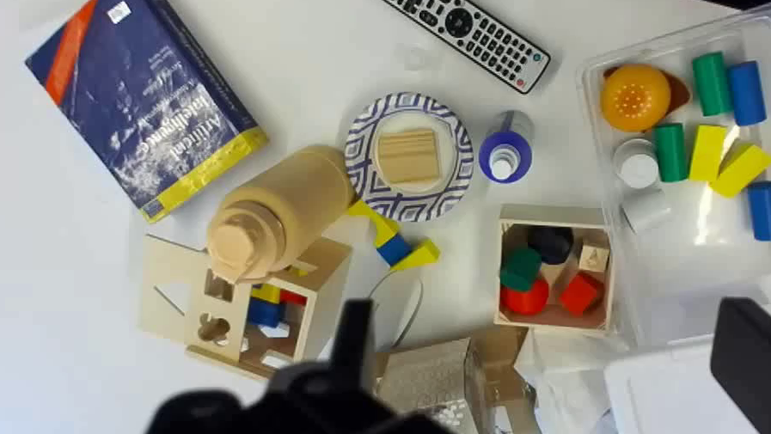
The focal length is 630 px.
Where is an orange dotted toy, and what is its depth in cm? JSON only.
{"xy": [637, 87], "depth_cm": 66.1}
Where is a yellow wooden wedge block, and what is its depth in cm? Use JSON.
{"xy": [751, 160], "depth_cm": 68.3}
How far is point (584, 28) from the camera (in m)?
0.683
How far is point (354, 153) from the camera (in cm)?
74.3
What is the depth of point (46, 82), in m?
0.757
